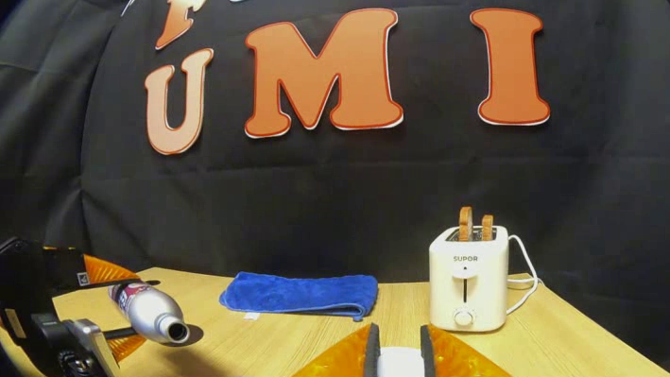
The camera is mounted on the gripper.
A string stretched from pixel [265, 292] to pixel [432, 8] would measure 79.9 centimetres.
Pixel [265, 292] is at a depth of 62.0 centimetres.
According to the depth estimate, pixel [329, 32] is 60.7 centimetres from the camera.
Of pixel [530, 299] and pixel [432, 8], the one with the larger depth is pixel [432, 8].
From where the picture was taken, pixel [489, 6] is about 48.6 centimetres away.
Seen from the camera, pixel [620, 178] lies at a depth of 41.0 centimetres.
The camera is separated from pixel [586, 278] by 47.0 centimetres.
